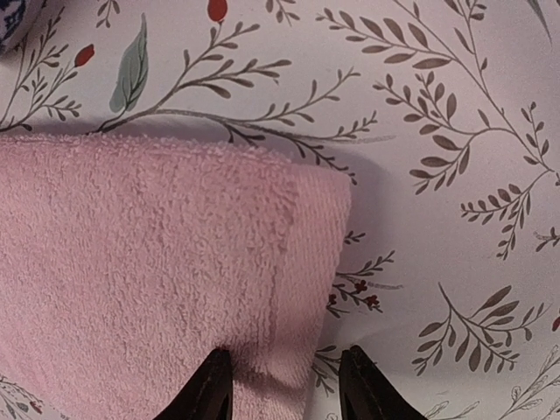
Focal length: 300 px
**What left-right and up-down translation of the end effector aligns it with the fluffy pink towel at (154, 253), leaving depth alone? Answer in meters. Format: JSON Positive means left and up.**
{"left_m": 0.040, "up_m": 0.038}

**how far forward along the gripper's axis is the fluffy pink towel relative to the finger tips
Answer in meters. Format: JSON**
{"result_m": 0.009}

